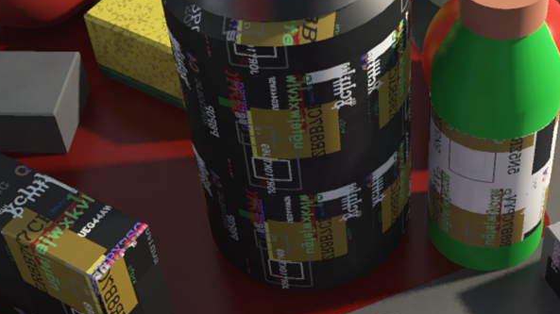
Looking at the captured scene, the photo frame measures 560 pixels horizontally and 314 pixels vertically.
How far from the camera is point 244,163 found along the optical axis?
0.360 m

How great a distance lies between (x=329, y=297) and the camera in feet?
1.348

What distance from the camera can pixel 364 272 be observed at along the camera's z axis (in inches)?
16.04

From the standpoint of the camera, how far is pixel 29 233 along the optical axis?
0.350 metres

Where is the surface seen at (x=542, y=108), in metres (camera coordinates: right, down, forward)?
(0.091, -0.017, 0.352)

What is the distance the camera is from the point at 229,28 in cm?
31.8

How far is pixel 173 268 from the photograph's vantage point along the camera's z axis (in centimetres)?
42.8

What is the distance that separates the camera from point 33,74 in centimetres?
48.2

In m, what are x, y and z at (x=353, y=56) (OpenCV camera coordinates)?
(0.024, -0.032, 0.325)

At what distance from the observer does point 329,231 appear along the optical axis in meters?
0.382

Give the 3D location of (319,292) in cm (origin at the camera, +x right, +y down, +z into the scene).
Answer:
(1.6, 5.5, 41.3)

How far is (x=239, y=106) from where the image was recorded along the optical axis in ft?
1.108
